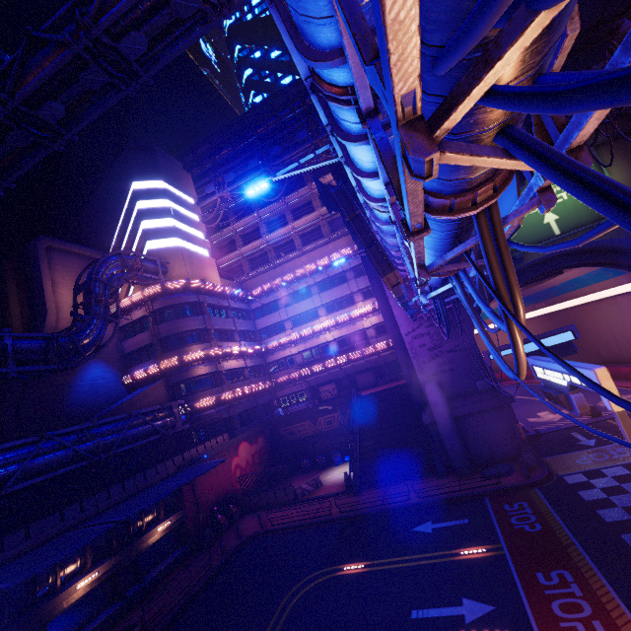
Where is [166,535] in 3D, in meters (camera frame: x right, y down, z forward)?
(-10.39, 15.33, 21.95)

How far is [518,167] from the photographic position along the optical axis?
3324 millimetres

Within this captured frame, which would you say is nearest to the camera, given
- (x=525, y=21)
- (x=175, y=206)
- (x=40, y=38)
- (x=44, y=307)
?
(x=525, y=21)

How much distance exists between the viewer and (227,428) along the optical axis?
3139 centimetres

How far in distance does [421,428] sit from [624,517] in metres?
13.8

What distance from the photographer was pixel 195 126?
72.5 metres

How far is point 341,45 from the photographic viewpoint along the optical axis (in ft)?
14.8

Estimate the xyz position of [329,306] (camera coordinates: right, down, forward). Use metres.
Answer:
(1.84, -1.21, 40.62)

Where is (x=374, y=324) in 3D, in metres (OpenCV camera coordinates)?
(7.07, 1.13, 38.03)

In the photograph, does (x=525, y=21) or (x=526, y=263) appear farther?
(x=526, y=263)

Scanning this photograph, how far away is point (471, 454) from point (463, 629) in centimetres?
1273

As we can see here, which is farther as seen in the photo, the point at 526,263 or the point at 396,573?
the point at 526,263

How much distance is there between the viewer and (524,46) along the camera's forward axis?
1.81 metres

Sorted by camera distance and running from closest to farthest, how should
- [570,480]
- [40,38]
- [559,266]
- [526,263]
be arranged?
[40,38]
[570,480]
[526,263]
[559,266]

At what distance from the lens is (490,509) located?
650 inches

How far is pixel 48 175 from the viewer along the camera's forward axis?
167 feet

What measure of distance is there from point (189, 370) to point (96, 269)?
12011mm

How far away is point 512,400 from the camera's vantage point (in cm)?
2089

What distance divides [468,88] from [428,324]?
22928mm

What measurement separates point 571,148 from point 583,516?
17046 mm

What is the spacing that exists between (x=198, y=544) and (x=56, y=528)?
1014cm

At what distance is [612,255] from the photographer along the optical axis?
22.3 meters
